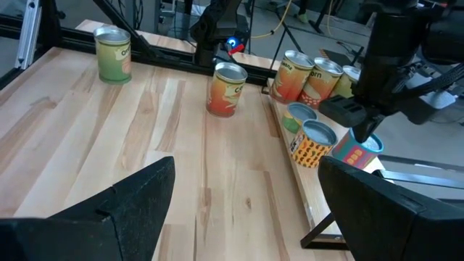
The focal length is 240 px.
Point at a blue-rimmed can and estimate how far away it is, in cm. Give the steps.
Position in the image: (357, 153)
Edges: (344, 137), (371, 159)
Size in pixels = √((371 - 344)² + (159 - 137)²) = 35 px
Physical size ≈ 5.8 cm
Distance = focal length × physical size / size in pixels = 240 × 5.8 / 35 = 39.8 cm
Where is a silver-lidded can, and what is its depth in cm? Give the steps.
Position in the image: (112, 36)
Edges: (111, 25), (114, 84)
Size in pixels = √((114 - 111)² + (84 - 25)²) = 59 px
Physical size ≈ 12.3 cm
Distance = focal length × physical size / size in pixels = 240 × 12.3 / 59 = 50.0 cm
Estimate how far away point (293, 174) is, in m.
0.45
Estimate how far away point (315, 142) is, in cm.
38.0
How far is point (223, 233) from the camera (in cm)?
33.4
